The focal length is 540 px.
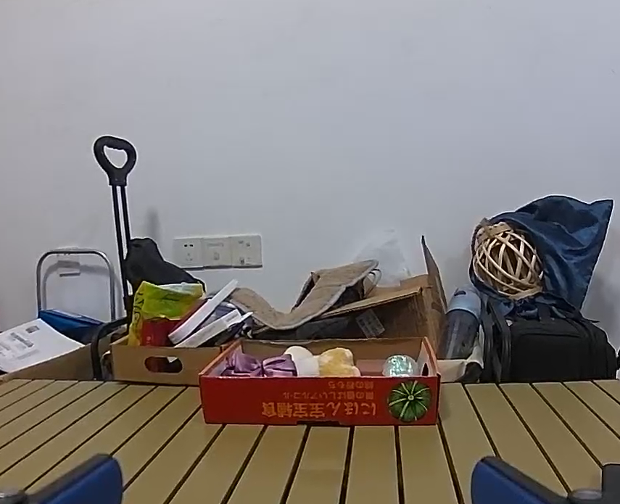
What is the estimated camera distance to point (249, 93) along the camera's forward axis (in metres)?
1.50

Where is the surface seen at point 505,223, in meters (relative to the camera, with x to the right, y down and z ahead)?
(0.481, -0.080, 1.280)

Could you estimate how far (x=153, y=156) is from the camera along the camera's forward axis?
154.8cm

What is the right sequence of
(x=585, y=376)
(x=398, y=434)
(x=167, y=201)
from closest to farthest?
1. (x=398, y=434)
2. (x=585, y=376)
3. (x=167, y=201)

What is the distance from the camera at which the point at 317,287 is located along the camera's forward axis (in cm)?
114.3

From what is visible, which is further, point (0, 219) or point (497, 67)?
point (0, 219)

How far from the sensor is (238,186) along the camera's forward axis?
4.971 feet

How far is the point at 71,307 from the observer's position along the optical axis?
1.60 m

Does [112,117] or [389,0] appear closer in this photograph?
[389,0]

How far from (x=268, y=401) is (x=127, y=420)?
0.739 feet

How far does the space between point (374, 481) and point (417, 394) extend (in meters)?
0.17

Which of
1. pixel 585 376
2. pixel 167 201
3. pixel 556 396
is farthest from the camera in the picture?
pixel 167 201

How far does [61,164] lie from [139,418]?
1.14m

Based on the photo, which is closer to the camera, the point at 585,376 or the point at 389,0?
the point at 585,376

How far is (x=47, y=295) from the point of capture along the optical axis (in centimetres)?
162.1

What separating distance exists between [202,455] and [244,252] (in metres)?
0.94

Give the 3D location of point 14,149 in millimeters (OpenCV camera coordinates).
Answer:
(-987, -379, 1614)

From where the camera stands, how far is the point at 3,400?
83.2cm

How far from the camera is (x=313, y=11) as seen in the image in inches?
57.36

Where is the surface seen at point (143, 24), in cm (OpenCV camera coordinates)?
(-50.8, -72.9, 153.1)

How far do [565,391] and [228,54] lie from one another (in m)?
1.25

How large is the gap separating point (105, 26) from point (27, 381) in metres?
1.16

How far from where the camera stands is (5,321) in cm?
165.5
